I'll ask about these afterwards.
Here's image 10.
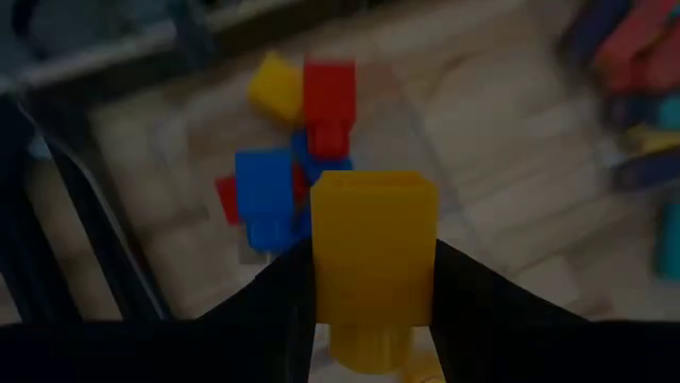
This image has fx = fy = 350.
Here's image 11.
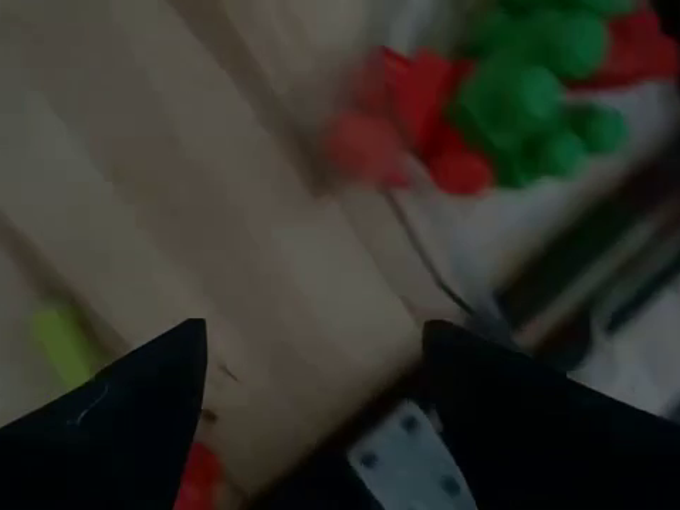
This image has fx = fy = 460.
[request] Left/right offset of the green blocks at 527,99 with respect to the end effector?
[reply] right by 94 millimetres
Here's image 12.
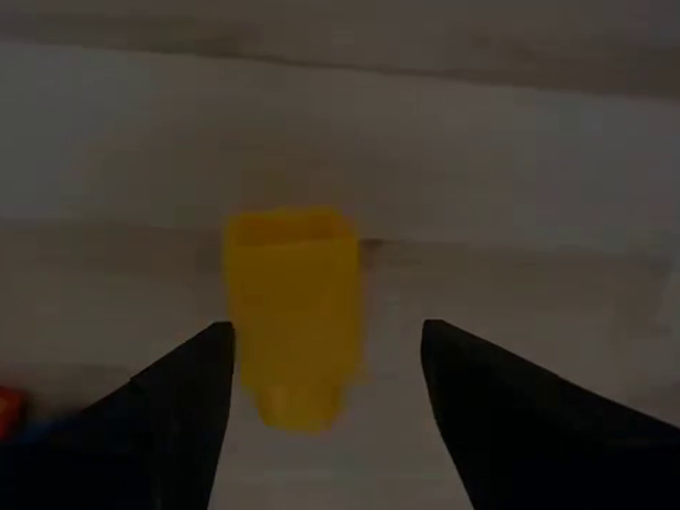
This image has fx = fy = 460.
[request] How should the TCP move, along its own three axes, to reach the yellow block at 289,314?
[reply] left by 10 millimetres, then up by 3 millimetres, then forward by 6 millimetres
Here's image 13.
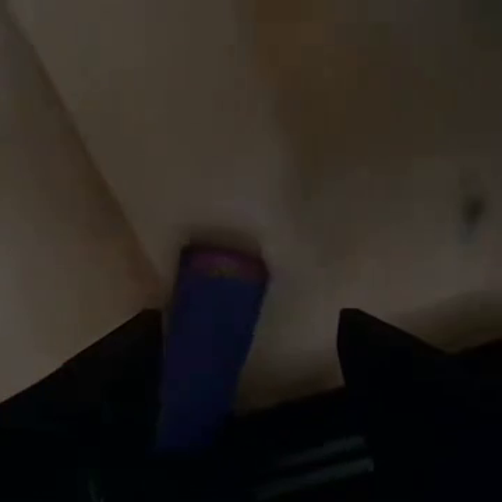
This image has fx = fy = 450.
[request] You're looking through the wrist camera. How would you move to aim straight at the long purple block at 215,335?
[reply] left by 10 millimetres, then down by 16 millimetres
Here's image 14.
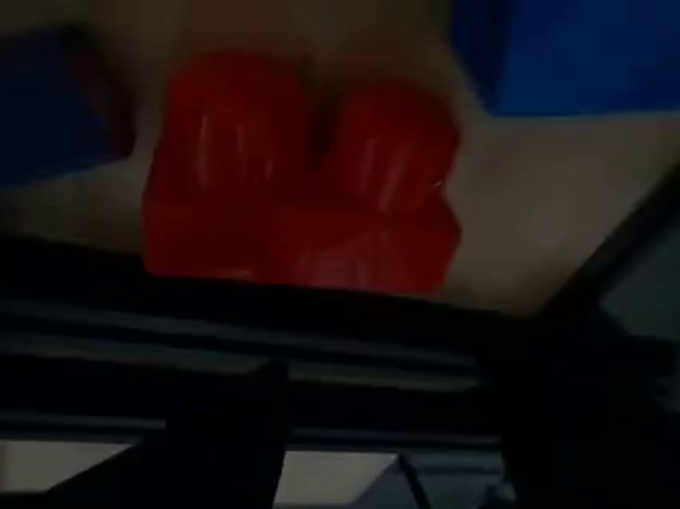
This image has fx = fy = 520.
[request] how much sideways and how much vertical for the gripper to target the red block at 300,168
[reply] left by 25 millimetres, then up by 43 millimetres
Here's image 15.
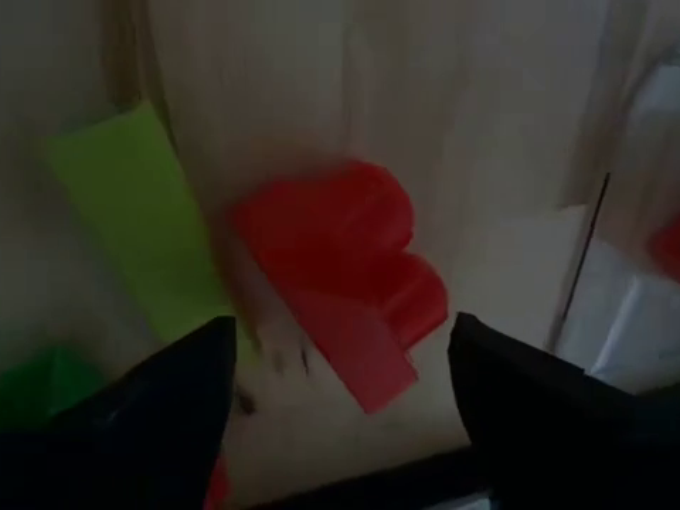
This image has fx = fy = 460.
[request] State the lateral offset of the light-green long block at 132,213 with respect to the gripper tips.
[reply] left by 47 millimetres
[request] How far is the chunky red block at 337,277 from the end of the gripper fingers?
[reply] 14 millimetres
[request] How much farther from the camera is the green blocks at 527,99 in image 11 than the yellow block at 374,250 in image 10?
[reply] 100 millimetres
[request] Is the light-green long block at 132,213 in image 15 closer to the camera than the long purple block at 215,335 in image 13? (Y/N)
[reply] Y
